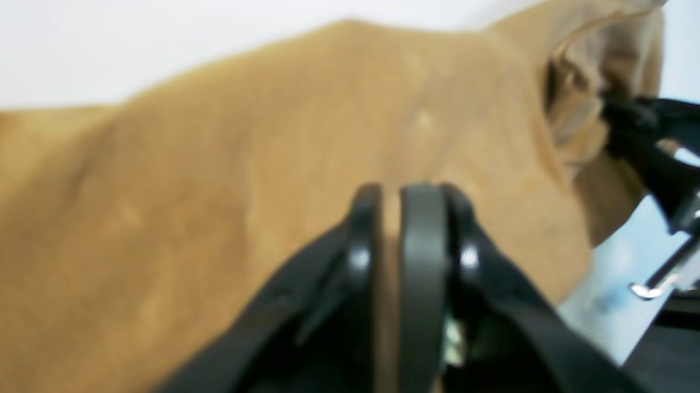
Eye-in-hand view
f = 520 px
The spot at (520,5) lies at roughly 0.285 meters from the camera.
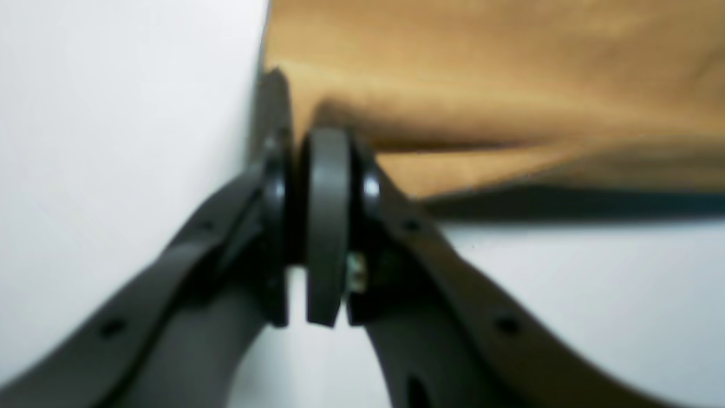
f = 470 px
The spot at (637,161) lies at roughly 0.211 meters from the camera.
